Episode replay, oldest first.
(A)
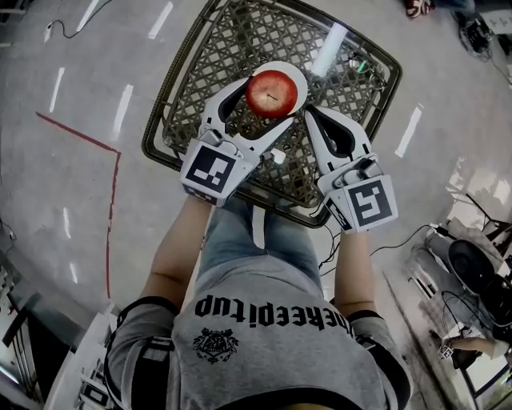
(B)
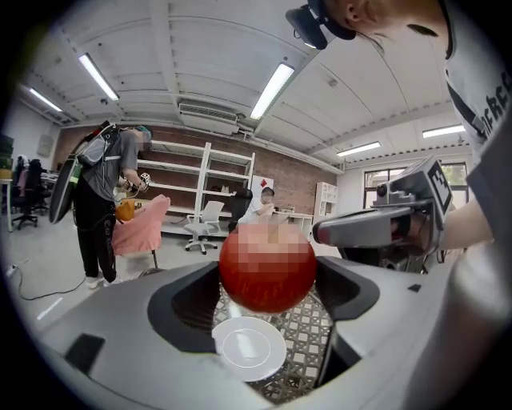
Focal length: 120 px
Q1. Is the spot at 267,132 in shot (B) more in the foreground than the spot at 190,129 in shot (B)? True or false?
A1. false

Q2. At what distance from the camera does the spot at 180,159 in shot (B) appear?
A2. approx. 2.2 meters

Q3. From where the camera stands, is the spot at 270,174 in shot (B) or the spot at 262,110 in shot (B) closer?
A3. the spot at 262,110 in shot (B)

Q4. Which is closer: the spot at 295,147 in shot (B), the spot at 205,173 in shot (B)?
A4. the spot at 205,173 in shot (B)

